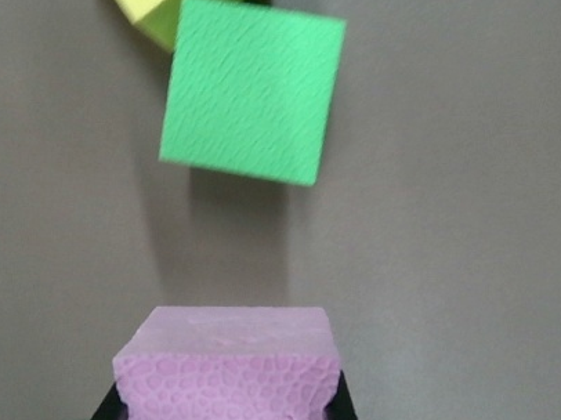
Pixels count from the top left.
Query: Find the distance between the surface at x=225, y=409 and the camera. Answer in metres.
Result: 0.132 m
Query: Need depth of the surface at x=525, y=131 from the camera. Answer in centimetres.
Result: 25.6 cm
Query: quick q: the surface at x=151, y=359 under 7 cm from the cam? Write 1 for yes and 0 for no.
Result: 0
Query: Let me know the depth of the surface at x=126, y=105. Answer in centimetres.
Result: 26.0 cm
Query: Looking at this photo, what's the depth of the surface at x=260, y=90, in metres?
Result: 0.197 m
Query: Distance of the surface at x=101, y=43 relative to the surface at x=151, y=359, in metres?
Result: 0.181 m
